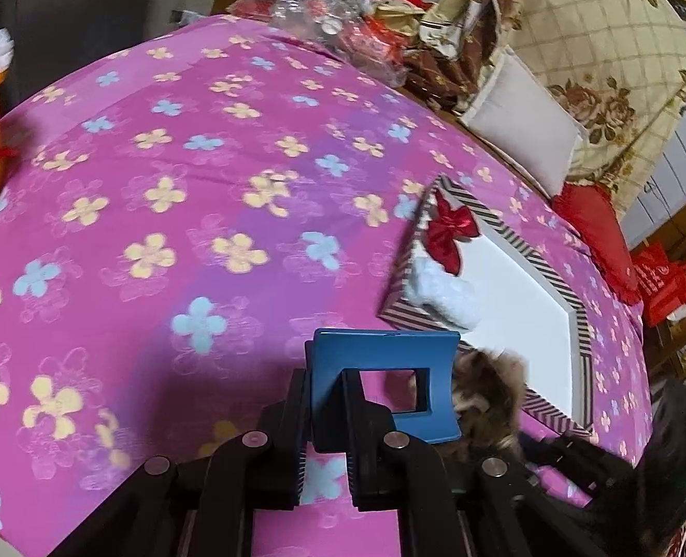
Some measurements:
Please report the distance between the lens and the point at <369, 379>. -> ~9in
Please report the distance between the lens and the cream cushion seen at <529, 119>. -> ~30in
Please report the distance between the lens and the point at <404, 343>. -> ~5in
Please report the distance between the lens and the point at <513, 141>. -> ~30in
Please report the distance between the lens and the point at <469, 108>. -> ~31in
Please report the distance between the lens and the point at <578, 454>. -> ~6in
